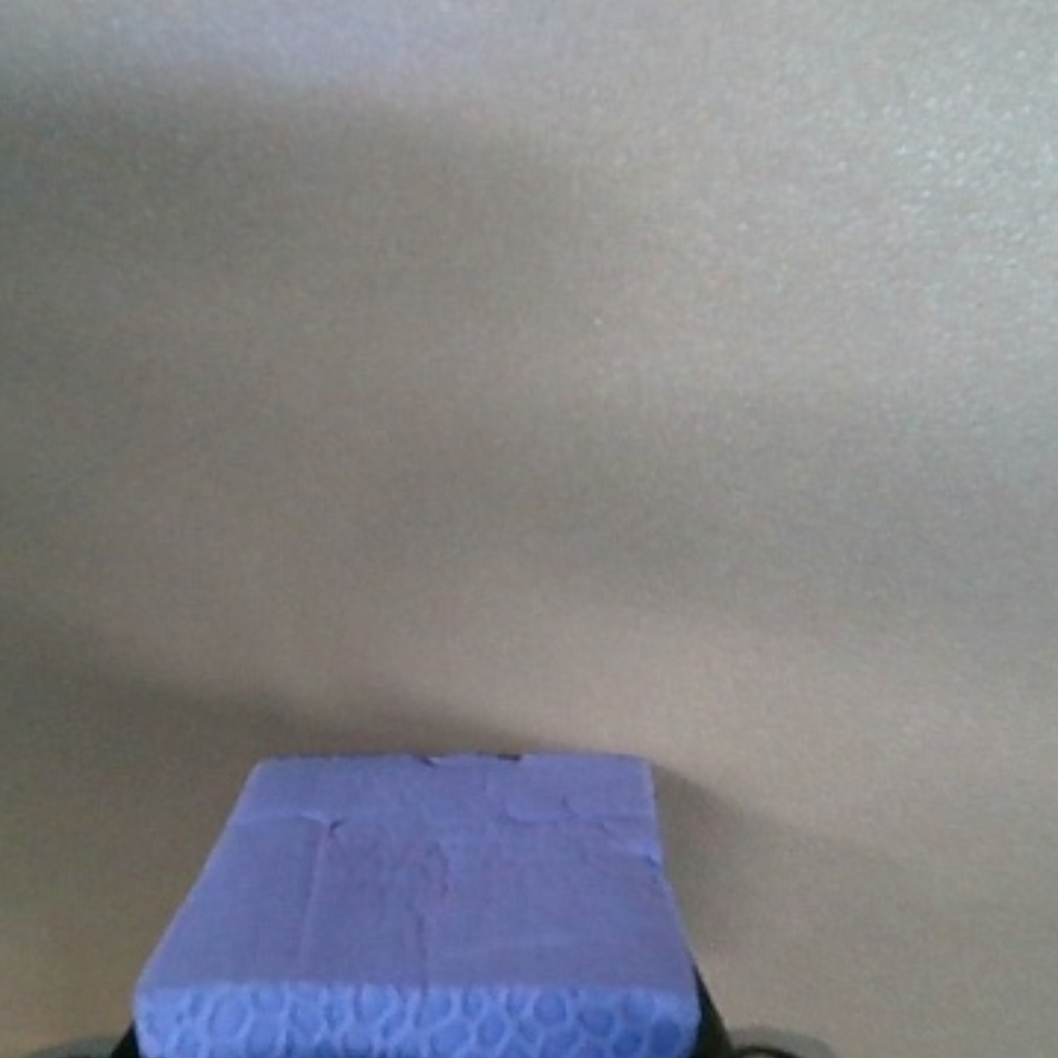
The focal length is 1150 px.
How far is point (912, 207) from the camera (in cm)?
14.4
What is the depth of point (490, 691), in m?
0.166
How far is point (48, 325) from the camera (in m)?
0.153
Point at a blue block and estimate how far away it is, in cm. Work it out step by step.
Pixel: (422, 1006)
Edge pixels: (136, 1004), (696, 999)
Apparent size = sqrt((696 - 136)**2 + (1004 - 999)**2) = 560 px
Actual size ~ 5.5 cm
Distance from the camera = focal length * actual size / apparent size = 1150 * 5.5 / 560 = 11.3 cm
